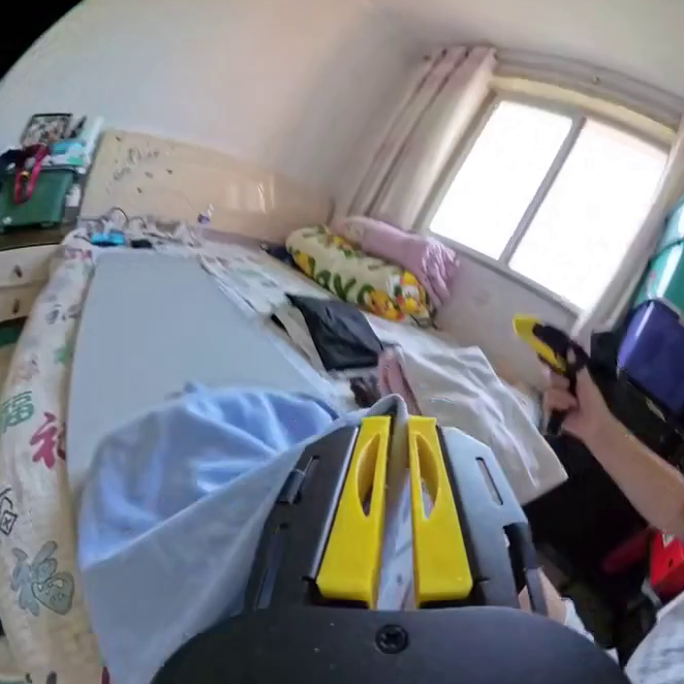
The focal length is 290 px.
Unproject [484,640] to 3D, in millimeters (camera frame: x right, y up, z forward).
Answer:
(23, -52, 29)

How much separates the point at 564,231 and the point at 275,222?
7.001 feet

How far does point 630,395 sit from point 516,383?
2.343 feet

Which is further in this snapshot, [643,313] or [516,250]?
[516,250]

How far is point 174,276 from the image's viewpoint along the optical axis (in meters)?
0.984

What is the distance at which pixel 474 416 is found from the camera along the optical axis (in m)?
0.493

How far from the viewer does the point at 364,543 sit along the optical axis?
6.0 centimetres

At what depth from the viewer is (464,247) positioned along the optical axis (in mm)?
1889

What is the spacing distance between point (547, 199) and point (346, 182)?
160.5 centimetres

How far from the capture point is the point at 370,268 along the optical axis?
1.569m

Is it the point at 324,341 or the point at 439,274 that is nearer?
the point at 324,341

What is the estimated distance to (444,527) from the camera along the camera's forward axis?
61 mm

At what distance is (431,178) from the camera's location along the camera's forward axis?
6.752ft

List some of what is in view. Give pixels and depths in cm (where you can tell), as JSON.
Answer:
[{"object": "grey mat", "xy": [159, 319], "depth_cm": 63.8}, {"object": "patterned bed", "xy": [30, 484]}, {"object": "light blue sweatshirt", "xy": [178, 495]}]

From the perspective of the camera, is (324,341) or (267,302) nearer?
(324,341)

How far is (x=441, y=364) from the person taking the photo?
0.595m

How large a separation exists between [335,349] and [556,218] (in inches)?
74.73

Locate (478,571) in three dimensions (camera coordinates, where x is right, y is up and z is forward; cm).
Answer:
(3.0, -5.2, 4.7)
